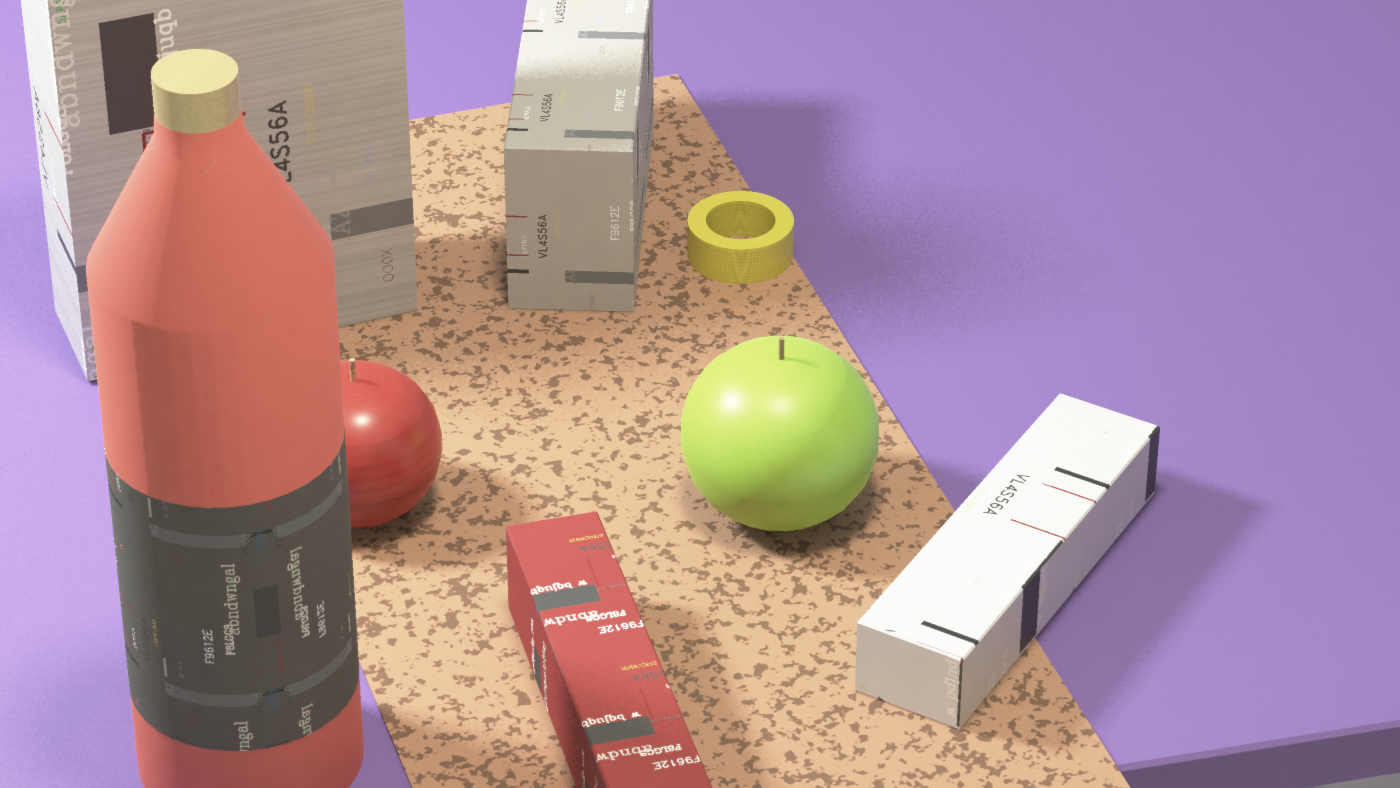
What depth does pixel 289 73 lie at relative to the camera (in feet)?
5.68

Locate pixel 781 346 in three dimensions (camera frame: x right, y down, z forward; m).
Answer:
(0.033, -0.019, 1.659)

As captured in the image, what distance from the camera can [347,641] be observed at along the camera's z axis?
5.023 ft

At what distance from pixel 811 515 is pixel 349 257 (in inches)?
10.37

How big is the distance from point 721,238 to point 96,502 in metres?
0.32

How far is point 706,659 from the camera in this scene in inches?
64.05

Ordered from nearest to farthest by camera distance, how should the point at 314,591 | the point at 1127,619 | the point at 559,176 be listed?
1. the point at 314,591
2. the point at 1127,619
3. the point at 559,176

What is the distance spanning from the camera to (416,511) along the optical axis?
1706mm

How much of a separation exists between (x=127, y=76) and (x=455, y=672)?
295 millimetres

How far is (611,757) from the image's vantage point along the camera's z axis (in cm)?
151.2

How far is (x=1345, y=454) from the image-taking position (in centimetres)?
174.2

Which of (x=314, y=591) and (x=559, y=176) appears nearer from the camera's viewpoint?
(x=314, y=591)

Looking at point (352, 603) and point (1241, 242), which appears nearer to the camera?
point (352, 603)

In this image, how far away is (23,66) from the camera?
78.75 inches

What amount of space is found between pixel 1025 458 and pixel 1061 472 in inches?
0.67

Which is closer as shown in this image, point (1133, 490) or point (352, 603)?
point (352, 603)

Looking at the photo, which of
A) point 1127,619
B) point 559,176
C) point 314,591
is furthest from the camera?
point 559,176

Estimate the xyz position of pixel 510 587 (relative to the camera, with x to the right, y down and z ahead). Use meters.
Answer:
(-0.077, 0.078, 1.640)

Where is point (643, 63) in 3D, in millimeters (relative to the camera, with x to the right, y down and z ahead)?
(-26, -150, 1843)

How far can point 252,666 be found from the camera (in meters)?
1.50

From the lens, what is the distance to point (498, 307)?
182.8 centimetres

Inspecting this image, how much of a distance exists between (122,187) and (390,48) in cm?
12.9
